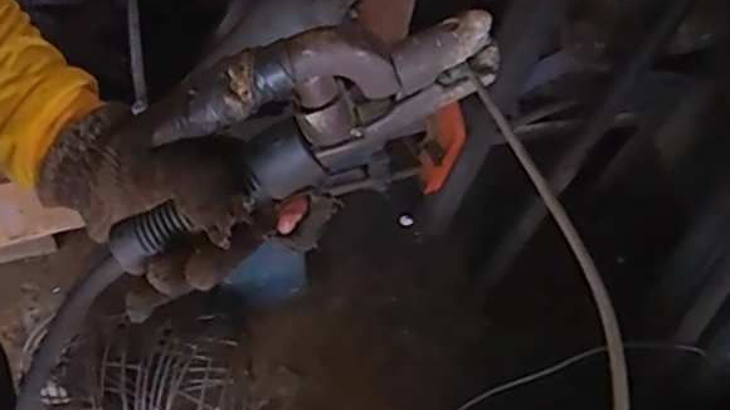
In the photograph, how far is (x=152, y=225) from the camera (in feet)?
1.248

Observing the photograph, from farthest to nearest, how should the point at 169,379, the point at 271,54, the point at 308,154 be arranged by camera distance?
1. the point at 169,379
2. the point at 308,154
3. the point at 271,54

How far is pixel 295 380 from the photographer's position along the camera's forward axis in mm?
1321

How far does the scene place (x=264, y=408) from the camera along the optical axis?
1.276 meters

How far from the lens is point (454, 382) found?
49.63 inches

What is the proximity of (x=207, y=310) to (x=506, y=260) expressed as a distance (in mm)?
565

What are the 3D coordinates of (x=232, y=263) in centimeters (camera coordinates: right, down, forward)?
(-7.0, 3.0, 37.0)

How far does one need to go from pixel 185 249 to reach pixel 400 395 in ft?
3.102

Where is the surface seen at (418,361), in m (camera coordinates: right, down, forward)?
(0.086, 0.268, 1.293)

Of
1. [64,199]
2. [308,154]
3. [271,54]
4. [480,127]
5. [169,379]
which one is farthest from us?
[480,127]

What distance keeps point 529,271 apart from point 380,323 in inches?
11.24

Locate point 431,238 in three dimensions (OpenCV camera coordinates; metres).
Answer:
(0.127, 0.064, 1.488)

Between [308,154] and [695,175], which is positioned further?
[695,175]

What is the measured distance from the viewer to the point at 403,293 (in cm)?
139.7

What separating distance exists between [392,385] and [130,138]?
987 millimetres

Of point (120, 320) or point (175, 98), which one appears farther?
point (120, 320)

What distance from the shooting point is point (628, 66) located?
112.0 centimetres

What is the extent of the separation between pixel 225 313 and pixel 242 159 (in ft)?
2.971

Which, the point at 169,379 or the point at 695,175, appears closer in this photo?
the point at 169,379

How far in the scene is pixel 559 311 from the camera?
1336mm

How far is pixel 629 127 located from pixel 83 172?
117.7 cm

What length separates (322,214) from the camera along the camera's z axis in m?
0.396

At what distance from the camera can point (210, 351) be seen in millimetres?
1163
